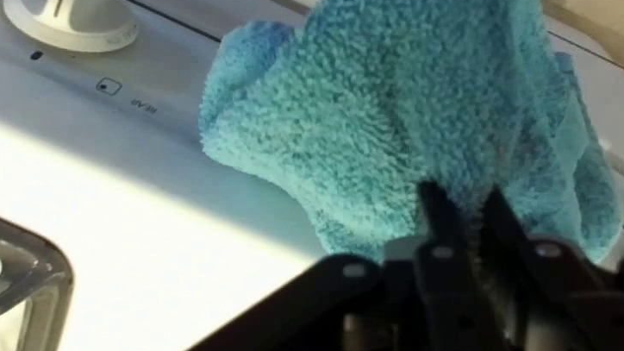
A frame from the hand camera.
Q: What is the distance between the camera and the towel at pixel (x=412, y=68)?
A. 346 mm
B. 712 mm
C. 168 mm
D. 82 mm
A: C
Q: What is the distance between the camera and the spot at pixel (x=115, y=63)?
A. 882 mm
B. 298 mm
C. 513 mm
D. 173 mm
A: B
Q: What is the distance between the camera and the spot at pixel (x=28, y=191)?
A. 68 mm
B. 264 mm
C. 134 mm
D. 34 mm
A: B
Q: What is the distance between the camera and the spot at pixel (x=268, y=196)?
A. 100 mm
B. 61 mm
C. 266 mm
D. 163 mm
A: C
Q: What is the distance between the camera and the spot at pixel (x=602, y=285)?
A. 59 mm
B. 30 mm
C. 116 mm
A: C
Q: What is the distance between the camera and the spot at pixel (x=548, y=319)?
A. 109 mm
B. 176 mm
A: A
